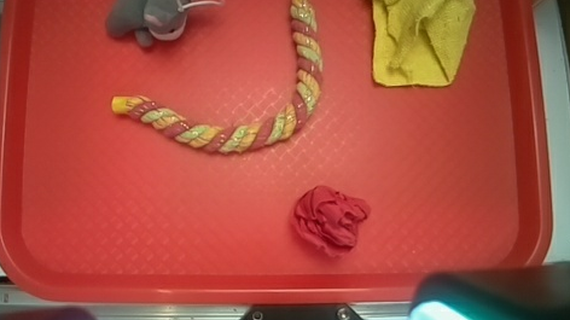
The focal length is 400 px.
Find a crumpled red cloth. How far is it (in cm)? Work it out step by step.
Position in the image: (329, 220)
Edges: (295, 205), (358, 233)
Span in the image = sqrt((358 - 295)**2 + (233 - 205)**2) = 69 px
True span ~ 4.5 cm
Distance = focal length * true span / span in the image = 400 * 4.5 / 69 = 26.1 cm
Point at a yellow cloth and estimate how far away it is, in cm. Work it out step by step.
Position in the image: (419, 17)
Edges: (372, 14), (472, 16)
Span in the image = sqrt((472 - 372)**2 + (16 - 14)**2) = 100 px
True span ~ 7.1 cm
Distance = focal length * true span / span in the image = 400 * 7.1 / 100 = 28.4 cm
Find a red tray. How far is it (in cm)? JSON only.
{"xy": [143, 228], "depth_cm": 28.4}
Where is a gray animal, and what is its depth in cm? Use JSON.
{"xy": [147, 7], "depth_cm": 25.4}
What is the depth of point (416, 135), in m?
0.288
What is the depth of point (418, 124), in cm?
28.9
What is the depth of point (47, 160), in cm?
28.8
